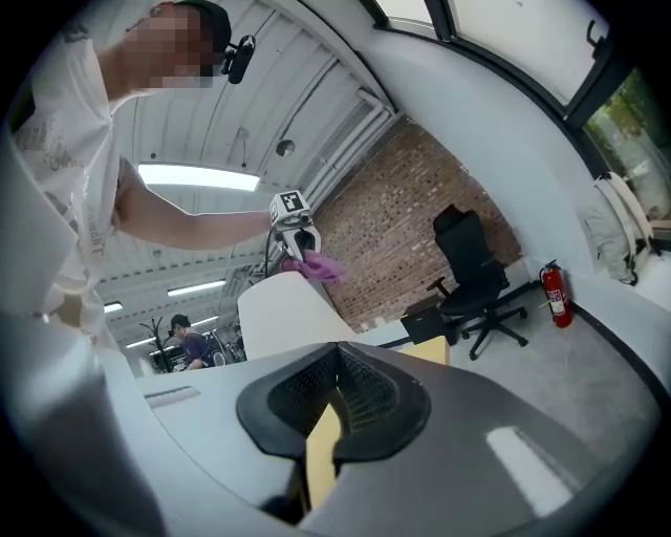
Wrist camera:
<question>Which is nearer in depth, the spot at pixel (436,207) or the spot at pixel (366,286)?</question>
<answer>spot at pixel (436,207)</answer>
<question>The spot at pixel (376,157): how much farther than the cloth seen at (309,264)? In centimetres, please. No need to be exact. Just the number.</question>
<answer>153</answer>
<question>Taking depth into account, what's the distance between the cloth seen at (309,264) and the shade seen at (289,314)? In centimetres, please. No need to be exact. Just the number.</question>
<answer>14</answer>
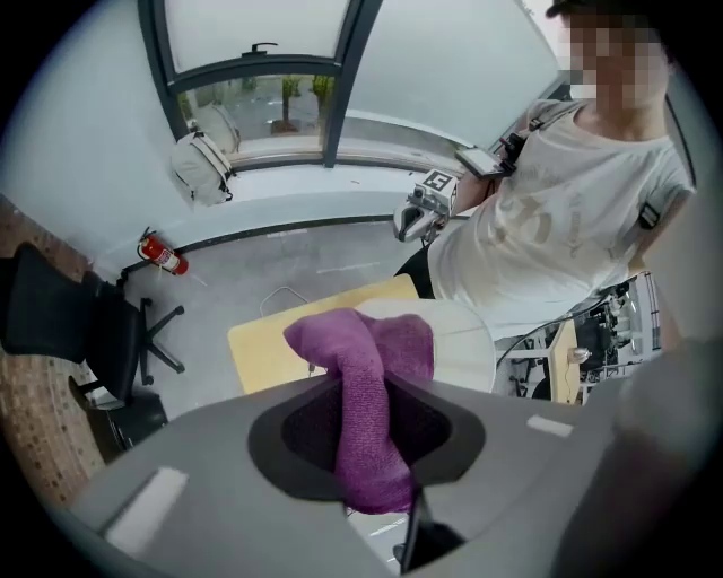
<question>Which is nearer in depth, the cloth seen at (367,418) or the spot at pixel (345,295)?</question>
<answer>cloth seen at (367,418)</answer>
<question>The spot at pixel (355,224): how much farther than the spot at pixel (298,156)? In centimetres, please. No need to be exact. Just the number.</question>
<answer>51</answer>
<question>Taking depth into account, what's the distance between the spot at pixel (345,295) and the cloth seen at (367,418)? In centimetres, please. No need to be exact. Just the number.</question>
<answer>45</answer>
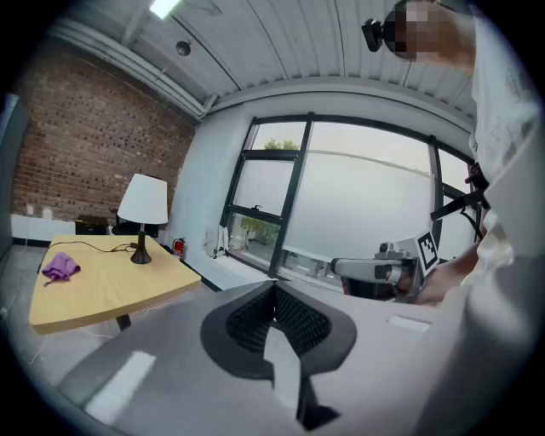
<question>Which is nearer in depth, the spot at pixel (365,218) or the spot at pixel (325,179)?</question>
<answer>spot at pixel (365,218)</answer>
<question>Taking depth into account, what's the distance between the spot at pixel (248,209) and the spot at pixel (204,185)? In centimetres, please. No need to be exact. Just the number.</question>
<answer>74</answer>
